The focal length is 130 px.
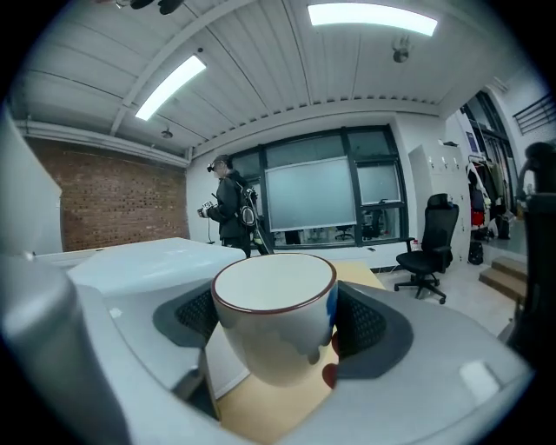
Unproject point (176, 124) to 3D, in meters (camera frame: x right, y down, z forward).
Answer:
(-1.842, -1.713, 1.715)

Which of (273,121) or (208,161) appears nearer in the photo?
(273,121)

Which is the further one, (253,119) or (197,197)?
(197,197)

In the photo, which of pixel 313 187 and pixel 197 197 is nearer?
pixel 313 187

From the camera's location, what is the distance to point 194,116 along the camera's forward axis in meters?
1.65

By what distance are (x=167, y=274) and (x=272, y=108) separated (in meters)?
2.61

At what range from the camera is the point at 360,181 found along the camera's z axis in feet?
6.72

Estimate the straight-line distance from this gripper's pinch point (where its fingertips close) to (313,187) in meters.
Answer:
2.41

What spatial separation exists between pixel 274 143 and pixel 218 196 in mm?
1977

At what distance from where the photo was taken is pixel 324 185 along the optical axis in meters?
2.27

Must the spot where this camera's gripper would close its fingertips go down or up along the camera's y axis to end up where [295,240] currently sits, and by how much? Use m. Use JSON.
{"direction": "down", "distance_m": 0.357}

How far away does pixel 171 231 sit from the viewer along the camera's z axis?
8.169ft

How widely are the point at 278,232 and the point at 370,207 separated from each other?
1.77 meters

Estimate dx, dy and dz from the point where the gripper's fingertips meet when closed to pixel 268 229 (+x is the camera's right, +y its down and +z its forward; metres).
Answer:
(-0.188, 0.164, 2.538)

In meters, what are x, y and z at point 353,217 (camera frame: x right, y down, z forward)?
(1.315, -0.025, 2.136)

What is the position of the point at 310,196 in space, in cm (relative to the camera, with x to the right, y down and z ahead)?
(59.0, -41.1, 236.2)

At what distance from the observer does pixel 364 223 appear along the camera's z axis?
209.4 centimetres

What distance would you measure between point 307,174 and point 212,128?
208.5 centimetres

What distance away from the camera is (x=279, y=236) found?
2.61 m

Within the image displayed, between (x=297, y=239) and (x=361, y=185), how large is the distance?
1.54 m

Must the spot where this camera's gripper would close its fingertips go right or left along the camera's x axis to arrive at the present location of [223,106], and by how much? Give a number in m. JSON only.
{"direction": "left", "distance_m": 0.870}

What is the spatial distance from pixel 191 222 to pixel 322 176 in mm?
3123

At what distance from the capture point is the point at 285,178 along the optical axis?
8.190ft

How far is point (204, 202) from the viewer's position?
2.71m

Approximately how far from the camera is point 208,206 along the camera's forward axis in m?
1.17
